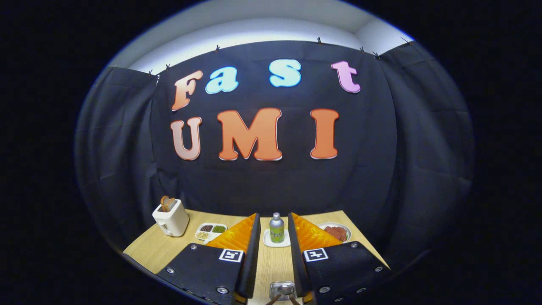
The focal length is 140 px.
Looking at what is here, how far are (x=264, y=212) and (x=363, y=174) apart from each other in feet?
2.24

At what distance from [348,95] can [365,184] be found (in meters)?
0.63

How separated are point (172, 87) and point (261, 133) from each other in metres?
0.81

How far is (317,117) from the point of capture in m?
0.69

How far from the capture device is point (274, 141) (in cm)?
72.7

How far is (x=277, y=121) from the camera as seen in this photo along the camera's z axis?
703 millimetres

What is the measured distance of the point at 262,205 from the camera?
813 millimetres

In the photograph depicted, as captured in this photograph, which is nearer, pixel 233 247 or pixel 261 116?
pixel 233 247

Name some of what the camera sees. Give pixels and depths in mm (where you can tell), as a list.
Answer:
- white toaster (171, 218): 432 mm
- wooden table (148, 254)
- small green-labelled bottle (277, 228): 467 mm
- white square dish (267, 242): 501 mm

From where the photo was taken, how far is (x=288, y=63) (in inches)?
24.49

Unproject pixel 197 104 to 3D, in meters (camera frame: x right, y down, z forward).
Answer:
(-0.479, -0.380, 0.700)

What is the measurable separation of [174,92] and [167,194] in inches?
34.97

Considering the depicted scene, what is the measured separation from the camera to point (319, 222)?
63.3 cm

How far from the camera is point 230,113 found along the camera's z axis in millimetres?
703

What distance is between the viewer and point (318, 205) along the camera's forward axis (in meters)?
0.80

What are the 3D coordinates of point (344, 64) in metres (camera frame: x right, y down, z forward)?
(0.440, -0.673, 0.587)

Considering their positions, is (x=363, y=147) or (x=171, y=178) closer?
(x=363, y=147)

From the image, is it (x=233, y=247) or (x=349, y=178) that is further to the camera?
(x=349, y=178)
